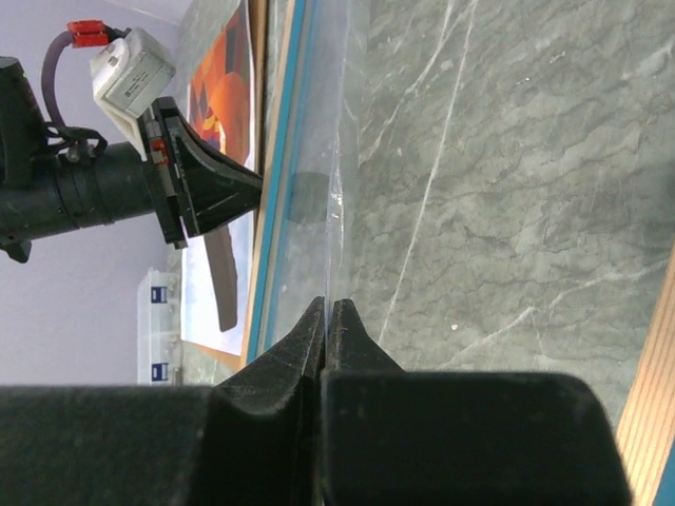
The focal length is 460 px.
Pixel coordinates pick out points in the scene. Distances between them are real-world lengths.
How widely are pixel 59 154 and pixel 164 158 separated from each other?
7.5 cm

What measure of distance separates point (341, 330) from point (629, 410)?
0.11 meters

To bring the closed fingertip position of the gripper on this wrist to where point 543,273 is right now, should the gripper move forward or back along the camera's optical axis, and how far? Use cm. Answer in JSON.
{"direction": "forward", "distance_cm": 3.6}

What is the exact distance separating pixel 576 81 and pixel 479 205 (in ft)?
0.22

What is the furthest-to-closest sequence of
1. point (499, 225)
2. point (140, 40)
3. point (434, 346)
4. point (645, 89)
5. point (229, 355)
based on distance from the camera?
1. point (229, 355)
2. point (140, 40)
3. point (434, 346)
4. point (499, 225)
5. point (645, 89)

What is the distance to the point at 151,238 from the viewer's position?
84.8 centimetres

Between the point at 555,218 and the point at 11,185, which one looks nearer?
the point at 555,218

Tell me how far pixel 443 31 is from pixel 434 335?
0.537ft

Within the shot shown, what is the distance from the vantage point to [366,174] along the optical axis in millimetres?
301

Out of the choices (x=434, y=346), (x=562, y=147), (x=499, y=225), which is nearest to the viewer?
(x=562, y=147)

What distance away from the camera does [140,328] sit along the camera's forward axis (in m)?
0.79

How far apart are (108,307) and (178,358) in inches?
7.73

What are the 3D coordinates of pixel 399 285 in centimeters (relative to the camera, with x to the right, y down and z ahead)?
(3.6, 1.9, 26.6)

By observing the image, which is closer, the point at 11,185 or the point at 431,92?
the point at 431,92

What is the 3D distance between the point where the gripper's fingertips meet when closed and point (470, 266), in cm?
9.7

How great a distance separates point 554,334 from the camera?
0.592ft

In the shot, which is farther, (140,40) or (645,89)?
(140,40)

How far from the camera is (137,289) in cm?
83.6

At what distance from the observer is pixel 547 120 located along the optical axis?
7.37 inches

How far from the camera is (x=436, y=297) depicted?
23.9cm

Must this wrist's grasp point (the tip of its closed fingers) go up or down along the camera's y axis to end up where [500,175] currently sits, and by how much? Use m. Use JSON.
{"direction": "up", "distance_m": 0.053}

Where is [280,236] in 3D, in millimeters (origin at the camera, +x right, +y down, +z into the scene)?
(-50, -14, 402)

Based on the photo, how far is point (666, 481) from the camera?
0.458ft

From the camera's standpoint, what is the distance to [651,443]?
0.14m

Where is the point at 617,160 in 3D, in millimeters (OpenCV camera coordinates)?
(102, -34, 162)

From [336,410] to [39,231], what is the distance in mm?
367

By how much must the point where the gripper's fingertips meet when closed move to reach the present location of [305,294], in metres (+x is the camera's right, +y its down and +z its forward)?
(-0.025, 0.015, 0.218)
